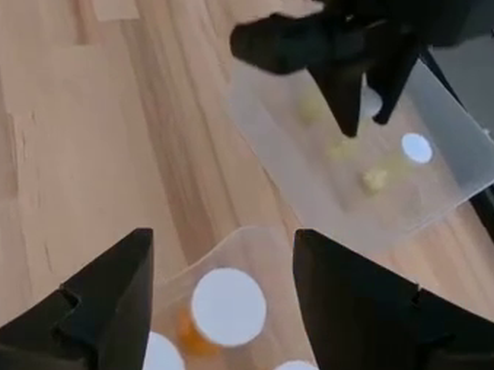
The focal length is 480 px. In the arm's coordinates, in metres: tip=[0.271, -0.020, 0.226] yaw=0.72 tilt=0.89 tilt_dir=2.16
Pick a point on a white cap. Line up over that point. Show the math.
White cap: at (228, 300)
Going straight down, the gripper lands at: (143, 368)
Gap right in the picture: about 0.041 m
Gap up in the picture: about 0.030 m
Picture right, in the arm's axes = (cos(yaw), sin(yaw)) = (cos(0.72), sin(0.72)) = (0.752, 0.659)
Picture up, in the arm's axes = (-sin(yaw), cos(yaw)) = (-0.659, 0.752)
Move = gap right * picture right + gap up * picture up = 0.041 * (0.752, 0.659) + 0.030 * (-0.659, 0.752) = (0.011, 0.050) m
Target = tip + move = (0.271, -0.020) + (0.011, 0.050) = (0.282, 0.030) m
Length of the move = sqrt(0.011^2 + 0.050^2) = 0.051 m
Lined up to begin with (within 0.02 m)? 0.051 >= 0.02, so no
